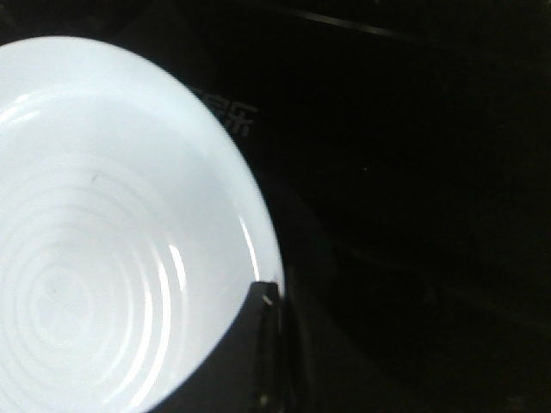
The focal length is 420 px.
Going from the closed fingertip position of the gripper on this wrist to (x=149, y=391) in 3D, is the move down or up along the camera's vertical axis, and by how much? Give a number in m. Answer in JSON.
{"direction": "down", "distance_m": 0.028}

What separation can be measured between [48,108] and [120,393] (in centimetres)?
9.6

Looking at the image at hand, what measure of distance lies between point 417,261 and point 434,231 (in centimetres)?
1.4

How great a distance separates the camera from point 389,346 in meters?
0.162

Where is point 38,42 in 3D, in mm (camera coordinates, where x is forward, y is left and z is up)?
(134, 73, 48)

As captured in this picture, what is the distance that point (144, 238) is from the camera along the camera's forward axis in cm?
13.8

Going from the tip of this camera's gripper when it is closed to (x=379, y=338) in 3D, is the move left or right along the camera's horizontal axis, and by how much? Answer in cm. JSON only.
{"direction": "right", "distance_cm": 3.8}

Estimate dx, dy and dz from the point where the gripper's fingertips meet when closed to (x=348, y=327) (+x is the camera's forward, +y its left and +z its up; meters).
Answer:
(0.050, -0.027, -0.019)

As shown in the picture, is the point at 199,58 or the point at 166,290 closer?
the point at 166,290

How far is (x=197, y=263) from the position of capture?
0.438 feet

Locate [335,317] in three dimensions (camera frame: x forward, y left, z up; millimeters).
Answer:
(168, -25, -48)

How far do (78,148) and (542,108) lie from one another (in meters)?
0.172

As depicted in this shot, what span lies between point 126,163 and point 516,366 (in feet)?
0.498

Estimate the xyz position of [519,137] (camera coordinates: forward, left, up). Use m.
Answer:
(0.166, -0.096, 0.023)

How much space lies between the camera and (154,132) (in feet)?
0.447

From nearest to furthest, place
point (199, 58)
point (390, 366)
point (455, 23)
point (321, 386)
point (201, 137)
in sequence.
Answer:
1. point (321, 386)
2. point (201, 137)
3. point (390, 366)
4. point (455, 23)
5. point (199, 58)

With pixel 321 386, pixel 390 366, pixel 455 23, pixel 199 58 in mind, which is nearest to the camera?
pixel 321 386

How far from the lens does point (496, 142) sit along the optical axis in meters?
0.168

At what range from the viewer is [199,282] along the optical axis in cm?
13.3

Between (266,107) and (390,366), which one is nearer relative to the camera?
(390,366)

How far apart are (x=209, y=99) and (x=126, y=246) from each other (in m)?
0.093

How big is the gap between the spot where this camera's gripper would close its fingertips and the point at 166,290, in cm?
4.2

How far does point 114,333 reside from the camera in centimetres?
13.6

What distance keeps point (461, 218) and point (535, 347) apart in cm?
5.1

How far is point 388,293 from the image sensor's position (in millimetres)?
166

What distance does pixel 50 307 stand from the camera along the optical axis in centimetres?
14.1
